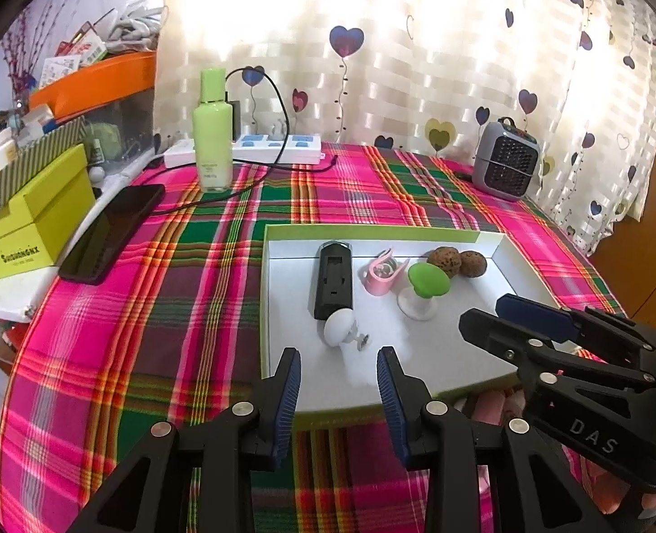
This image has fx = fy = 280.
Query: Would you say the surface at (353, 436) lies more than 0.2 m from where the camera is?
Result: No.
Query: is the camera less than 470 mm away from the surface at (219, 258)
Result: Yes.
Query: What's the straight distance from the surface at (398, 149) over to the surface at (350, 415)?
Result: Looks like 54 cm.
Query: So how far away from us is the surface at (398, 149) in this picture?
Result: Approximately 54 cm.
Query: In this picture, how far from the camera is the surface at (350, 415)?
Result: The camera is 12 cm from the surface at (350, 415).
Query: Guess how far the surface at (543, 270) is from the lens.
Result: It's about 28 cm away.
